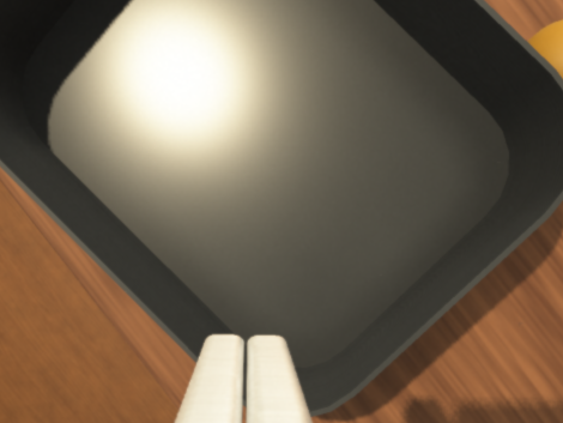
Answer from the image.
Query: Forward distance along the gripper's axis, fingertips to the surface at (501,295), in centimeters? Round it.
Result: 18 centimeters
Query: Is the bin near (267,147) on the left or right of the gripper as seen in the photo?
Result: Right
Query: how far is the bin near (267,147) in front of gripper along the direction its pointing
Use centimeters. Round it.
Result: 24 centimeters
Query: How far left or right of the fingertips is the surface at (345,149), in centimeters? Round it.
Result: Right: 6 centimeters
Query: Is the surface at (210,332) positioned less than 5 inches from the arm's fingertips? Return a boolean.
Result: False
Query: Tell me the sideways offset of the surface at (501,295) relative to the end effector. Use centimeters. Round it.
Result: Right: 16 centimeters
